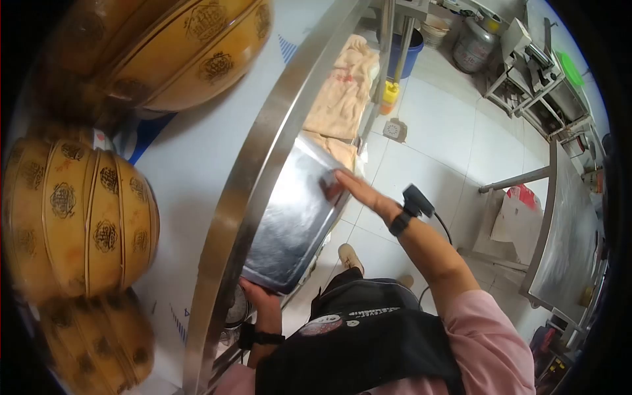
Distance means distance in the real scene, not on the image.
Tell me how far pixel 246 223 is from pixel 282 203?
0.237 meters

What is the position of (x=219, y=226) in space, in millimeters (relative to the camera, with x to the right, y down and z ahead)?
(-89, 24, 186)

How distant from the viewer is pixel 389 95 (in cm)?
97.8

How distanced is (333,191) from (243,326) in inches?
15.49

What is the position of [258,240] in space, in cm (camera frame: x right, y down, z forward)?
(-11.0, 8.3, 42.3)

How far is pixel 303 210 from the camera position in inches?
17.94

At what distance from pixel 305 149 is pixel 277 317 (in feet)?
1.246

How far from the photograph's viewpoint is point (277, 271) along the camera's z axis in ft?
1.458

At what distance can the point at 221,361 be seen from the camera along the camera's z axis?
331 mm

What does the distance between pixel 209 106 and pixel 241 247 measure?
0.543 feet

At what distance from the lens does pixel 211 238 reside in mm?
188

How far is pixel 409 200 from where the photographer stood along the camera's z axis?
1.113 feet

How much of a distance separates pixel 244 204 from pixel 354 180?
254 millimetres

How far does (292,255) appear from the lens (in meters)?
0.456

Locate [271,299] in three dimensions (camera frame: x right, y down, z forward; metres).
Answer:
(-0.082, 0.207, 0.392)

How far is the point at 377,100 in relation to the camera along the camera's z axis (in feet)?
3.236

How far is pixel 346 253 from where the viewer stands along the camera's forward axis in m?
1.160
